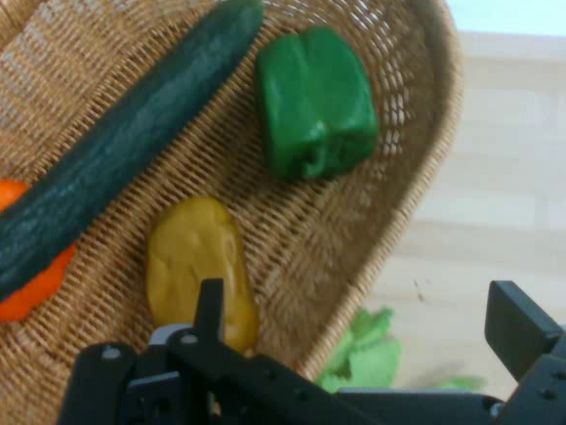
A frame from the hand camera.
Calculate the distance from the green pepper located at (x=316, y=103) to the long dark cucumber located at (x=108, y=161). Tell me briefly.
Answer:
Looks like 0.115 m.
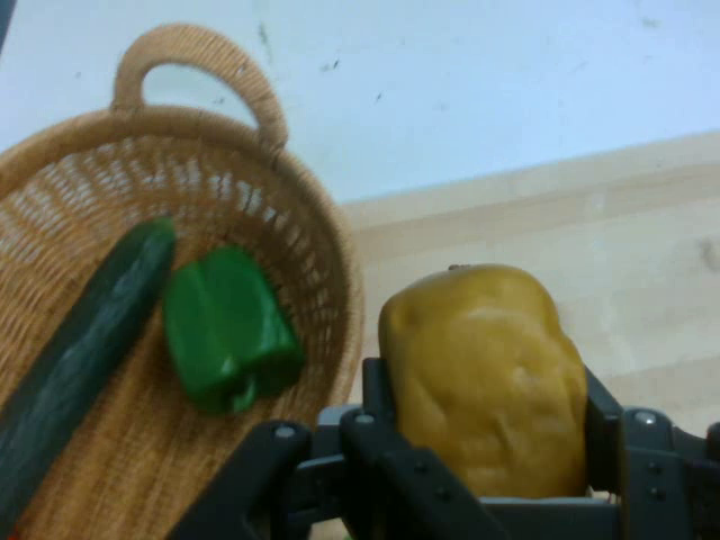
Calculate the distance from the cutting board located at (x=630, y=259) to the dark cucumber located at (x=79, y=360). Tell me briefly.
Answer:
Looks like 0.324 m.
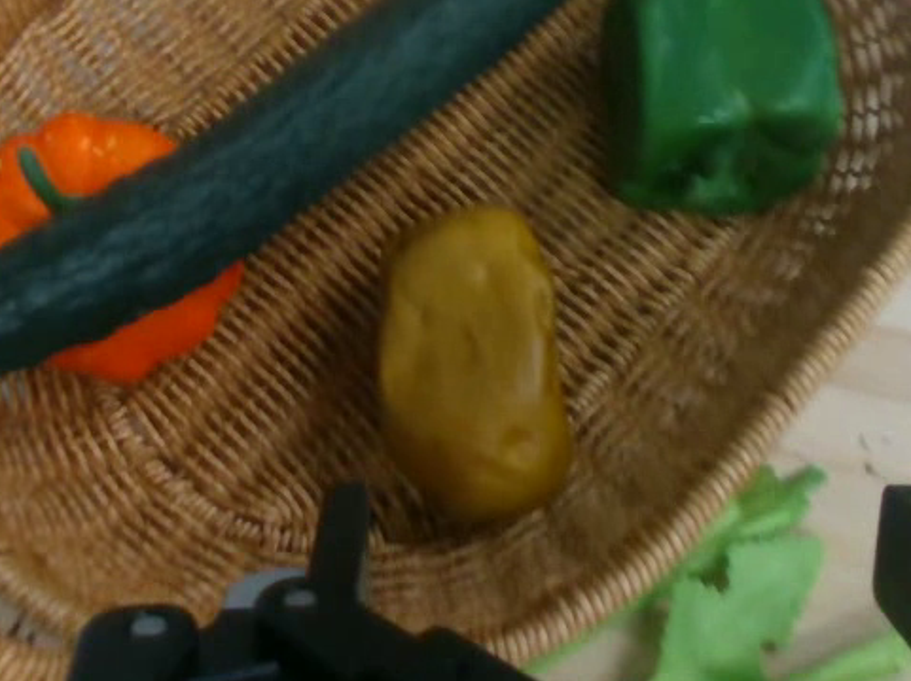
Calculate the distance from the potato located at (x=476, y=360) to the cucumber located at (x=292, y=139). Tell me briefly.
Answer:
Looks like 0.080 m.
